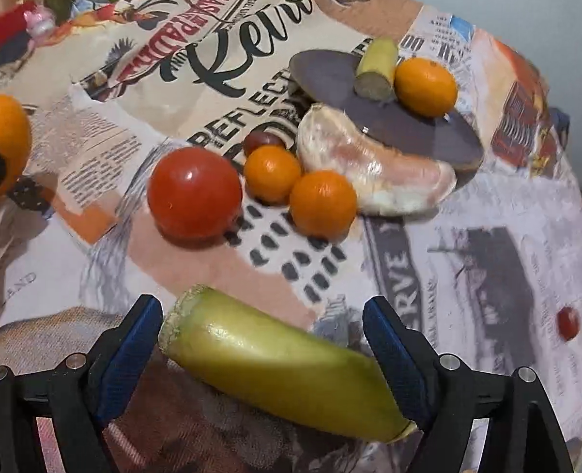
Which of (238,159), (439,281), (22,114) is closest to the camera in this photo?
(22,114)

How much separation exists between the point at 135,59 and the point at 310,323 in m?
0.297

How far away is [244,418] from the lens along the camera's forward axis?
108mm

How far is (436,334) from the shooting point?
0.491 feet

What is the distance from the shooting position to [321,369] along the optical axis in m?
0.099

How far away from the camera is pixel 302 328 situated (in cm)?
13.7

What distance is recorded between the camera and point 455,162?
0.201 meters

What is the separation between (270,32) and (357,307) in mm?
317

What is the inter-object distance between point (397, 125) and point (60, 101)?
12.51 inches

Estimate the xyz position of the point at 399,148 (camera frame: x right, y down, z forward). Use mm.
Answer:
(83, -65, 207)

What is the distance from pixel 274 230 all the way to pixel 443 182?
107mm

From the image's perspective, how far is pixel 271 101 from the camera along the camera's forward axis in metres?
0.229

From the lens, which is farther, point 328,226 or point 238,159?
point 238,159

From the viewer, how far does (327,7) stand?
35.6cm

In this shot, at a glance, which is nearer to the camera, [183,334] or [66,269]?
[183,334]

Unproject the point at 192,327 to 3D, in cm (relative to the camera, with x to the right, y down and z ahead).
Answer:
(-3.4, 3.2, 9.8)

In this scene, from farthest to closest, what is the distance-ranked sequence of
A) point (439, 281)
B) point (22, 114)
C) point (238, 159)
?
point (238, 159), point (439, 281), point (22, 114)

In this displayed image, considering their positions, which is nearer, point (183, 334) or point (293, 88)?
point (183, 334)

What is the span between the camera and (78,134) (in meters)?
0.172

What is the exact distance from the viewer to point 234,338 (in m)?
0.099

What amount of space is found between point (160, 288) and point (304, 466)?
0.353 feet

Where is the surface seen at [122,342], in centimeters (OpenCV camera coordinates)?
(-4.9, 3.2, 7.5)

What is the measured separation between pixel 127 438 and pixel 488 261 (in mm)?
234
